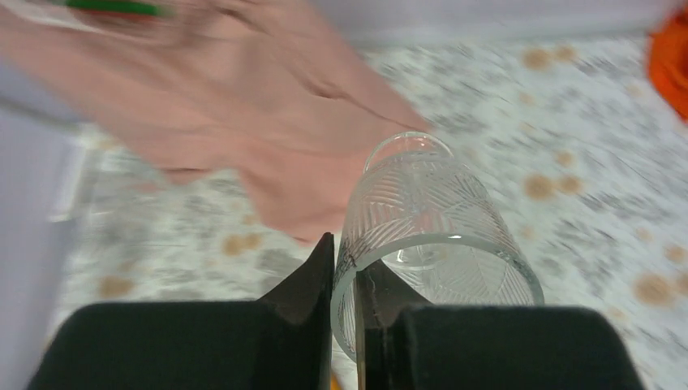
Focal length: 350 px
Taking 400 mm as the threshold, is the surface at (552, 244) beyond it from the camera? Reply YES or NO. YES
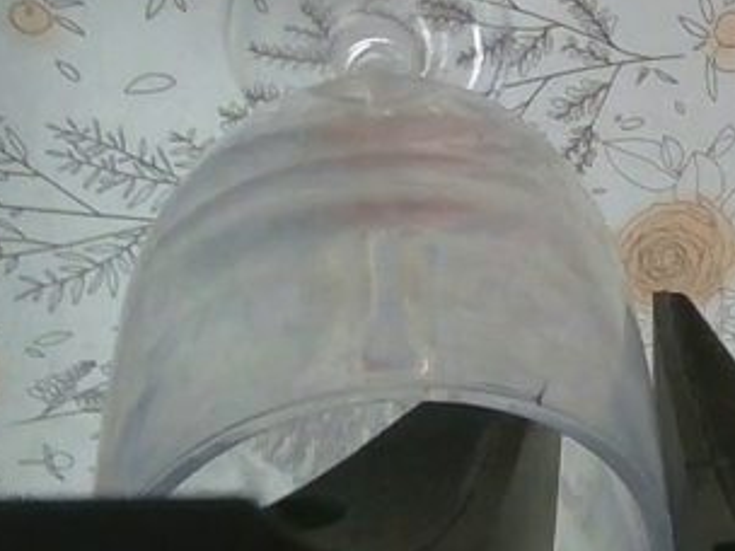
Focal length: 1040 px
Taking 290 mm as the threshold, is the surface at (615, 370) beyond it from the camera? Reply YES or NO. NO
